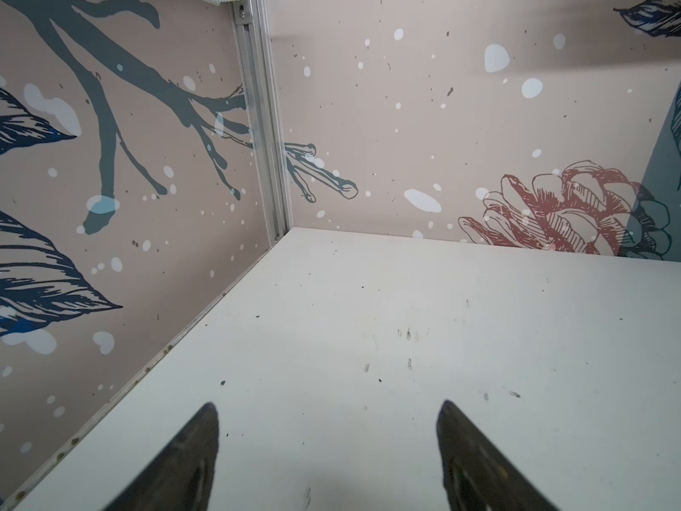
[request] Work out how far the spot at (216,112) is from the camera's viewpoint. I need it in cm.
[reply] The depth is 40.8cm.
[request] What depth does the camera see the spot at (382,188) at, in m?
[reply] It's 0.508m away.
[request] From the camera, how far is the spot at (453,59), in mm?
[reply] Close to 405mm.
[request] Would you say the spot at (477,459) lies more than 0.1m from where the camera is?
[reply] Nope
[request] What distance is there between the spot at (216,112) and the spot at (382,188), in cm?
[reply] The distance is about 28.6cm.
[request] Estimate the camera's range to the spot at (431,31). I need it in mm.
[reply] Somewhere near 397mm.
